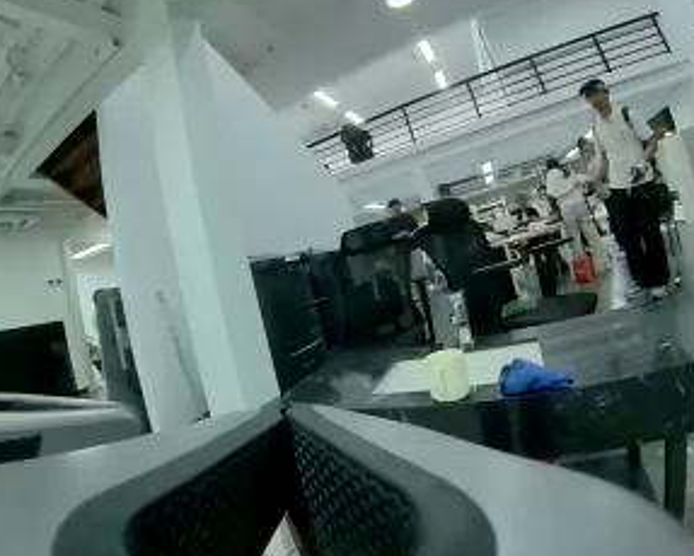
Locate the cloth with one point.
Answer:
(535, 378)

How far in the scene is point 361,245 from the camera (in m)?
2.35

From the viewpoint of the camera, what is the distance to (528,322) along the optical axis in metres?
1.57

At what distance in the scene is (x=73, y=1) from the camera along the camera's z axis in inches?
48.36

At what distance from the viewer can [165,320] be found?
2069 millimetres

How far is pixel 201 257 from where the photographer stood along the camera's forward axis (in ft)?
4.50

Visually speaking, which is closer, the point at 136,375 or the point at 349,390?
the point at 349,390

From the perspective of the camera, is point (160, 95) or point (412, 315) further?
point (412, 315)

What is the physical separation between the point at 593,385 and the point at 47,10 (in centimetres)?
244.7

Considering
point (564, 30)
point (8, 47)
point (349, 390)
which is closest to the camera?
point (349, 390)

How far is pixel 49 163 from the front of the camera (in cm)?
252.6

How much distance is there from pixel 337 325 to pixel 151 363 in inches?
46.51

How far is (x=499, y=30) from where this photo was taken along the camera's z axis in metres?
5.54

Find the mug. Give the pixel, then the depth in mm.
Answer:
(453, 373), 757 mm

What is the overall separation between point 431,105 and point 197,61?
226.65 inches

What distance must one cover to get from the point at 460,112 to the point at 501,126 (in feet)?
2.45

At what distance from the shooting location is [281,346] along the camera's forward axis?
74.90 inches

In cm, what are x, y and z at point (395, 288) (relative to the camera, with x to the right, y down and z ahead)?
(29.2, 6.7, 222.3)

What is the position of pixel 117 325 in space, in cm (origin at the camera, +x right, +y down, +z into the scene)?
(-138.8, 32.3, 197.7)
